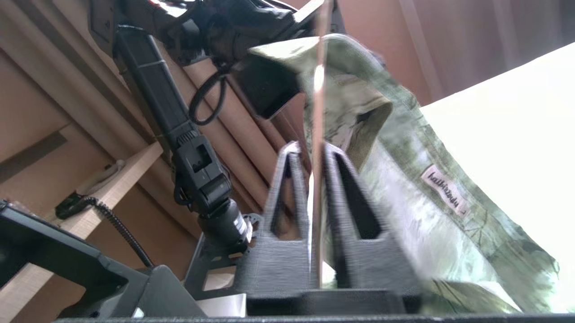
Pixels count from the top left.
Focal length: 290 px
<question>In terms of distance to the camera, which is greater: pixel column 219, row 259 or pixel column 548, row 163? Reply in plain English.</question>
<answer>Checking pixel column 219, row 259 against pixel column 548, row 163, the farther from the camera turns out to be pixel column 219, row 259.</answer>
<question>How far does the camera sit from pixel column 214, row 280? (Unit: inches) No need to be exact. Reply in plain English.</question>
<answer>Relative to the camera, pixel column 214, row 280 sits at a depth of 22 inches.</answer>
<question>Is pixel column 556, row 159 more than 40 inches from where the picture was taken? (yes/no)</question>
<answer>no</answer>
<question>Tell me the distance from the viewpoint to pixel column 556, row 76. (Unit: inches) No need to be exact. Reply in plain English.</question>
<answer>The camera is separated from pixel column 556, row 76 by 21 inches.</answer>
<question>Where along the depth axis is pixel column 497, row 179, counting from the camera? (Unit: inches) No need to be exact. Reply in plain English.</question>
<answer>The estimated depth of pixel column 497, row 179 from the camera is 17 inches.</answer>
